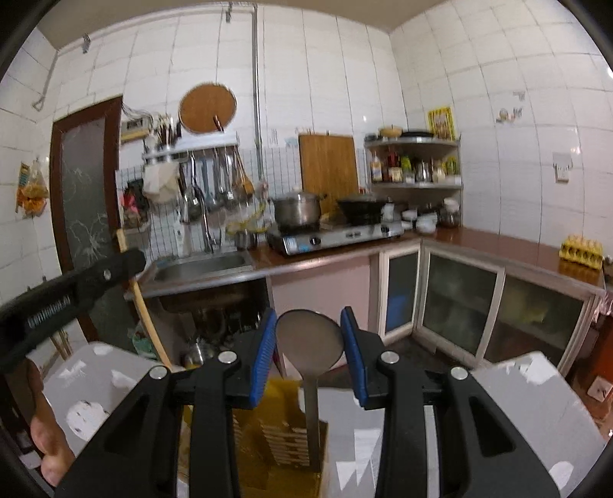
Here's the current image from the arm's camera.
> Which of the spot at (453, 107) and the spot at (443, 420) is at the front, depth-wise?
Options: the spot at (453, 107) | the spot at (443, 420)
the spot at (443, 420)
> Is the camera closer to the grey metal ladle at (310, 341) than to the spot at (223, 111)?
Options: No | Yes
Yes
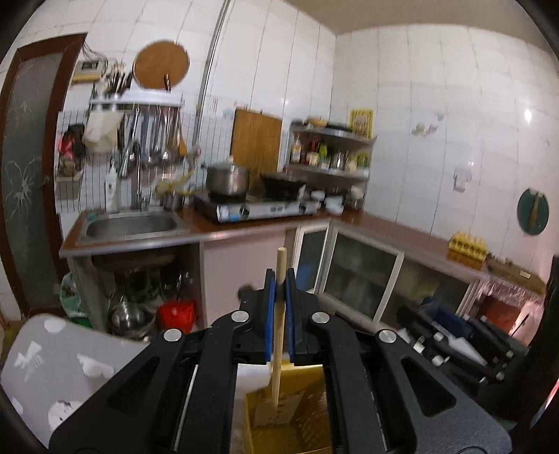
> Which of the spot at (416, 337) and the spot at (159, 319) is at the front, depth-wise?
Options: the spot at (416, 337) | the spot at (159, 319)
the spot at (416, 337)
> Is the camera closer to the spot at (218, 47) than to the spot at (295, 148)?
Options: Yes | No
Yes
